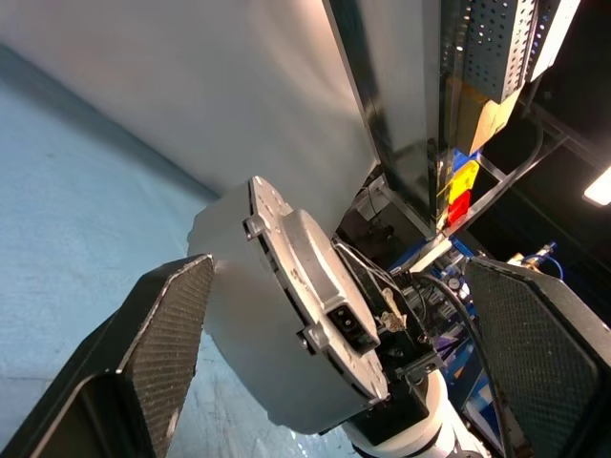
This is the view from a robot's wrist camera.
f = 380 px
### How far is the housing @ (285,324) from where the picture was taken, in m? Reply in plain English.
It's roughly 0.098 m from the lens.

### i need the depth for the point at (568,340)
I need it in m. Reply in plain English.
About 0.064 m.

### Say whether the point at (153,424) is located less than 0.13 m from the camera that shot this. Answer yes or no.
yes

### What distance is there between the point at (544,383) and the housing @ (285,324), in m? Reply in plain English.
Best guess: 0.058 m.

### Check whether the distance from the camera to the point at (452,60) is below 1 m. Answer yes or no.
yes

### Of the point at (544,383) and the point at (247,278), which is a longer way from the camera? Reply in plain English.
It's the point at (247,278).

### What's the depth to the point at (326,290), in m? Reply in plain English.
About 0.110 m from the camera.

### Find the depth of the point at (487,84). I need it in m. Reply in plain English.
0.592 m.

